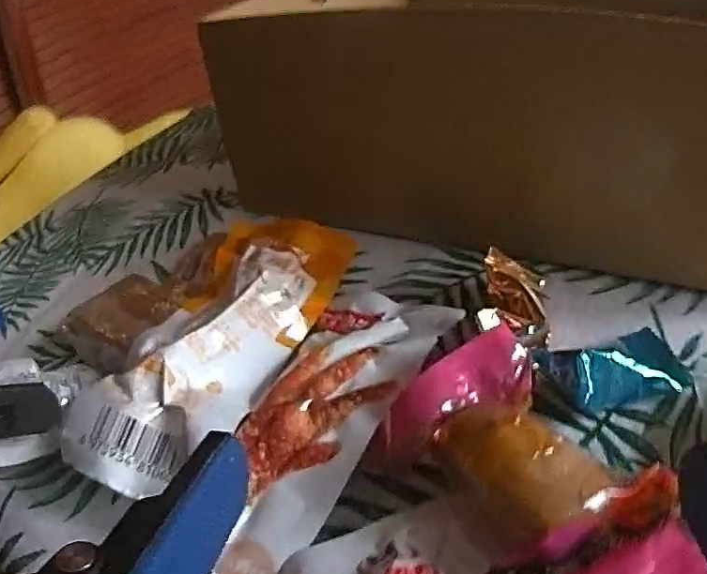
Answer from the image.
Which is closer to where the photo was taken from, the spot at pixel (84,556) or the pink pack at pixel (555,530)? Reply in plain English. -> Out of the spot at pixel (84,556) and the pink pack at pixel (555,530), closest to the camera is the spot at pixel (84,556).
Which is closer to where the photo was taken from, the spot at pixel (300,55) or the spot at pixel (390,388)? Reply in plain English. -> Out of the spot at pixel (300,55) and the spot at pixel (390,388), closest to the camera is the spot at pixel (390,388).
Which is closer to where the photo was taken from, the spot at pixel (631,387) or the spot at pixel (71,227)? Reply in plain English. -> Out of the spot at pixel (631,387) and the spot at pixel (71,227), closest to the camera is the spot at pixel (631,387).
